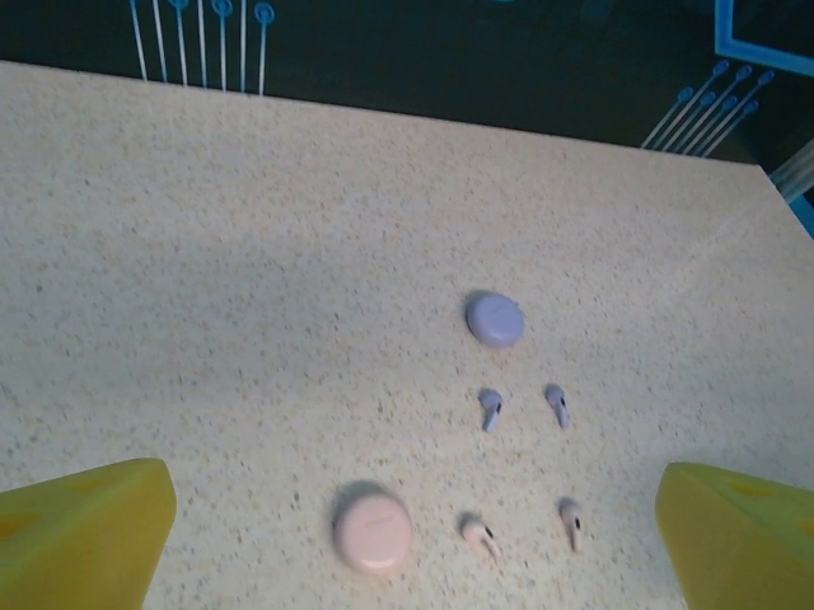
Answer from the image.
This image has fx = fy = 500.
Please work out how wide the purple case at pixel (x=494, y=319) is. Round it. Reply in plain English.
Edge to edge, the purple case at pixel (x=494, y=319) spans 5 cm.
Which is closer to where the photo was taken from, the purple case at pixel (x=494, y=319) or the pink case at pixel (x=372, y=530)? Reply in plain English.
Comparing the purple case at pixel (x=494, y=319) and the pink case at pixel (x=372, y=530), the smaller distance from the camera belongs to the pink case.
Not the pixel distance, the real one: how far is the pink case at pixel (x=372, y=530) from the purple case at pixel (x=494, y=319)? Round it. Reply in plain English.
The estimated distance from the purple case at pixel (x=494, y=319) to the pink case at pixel (x=372, y=530) is 20 cm.
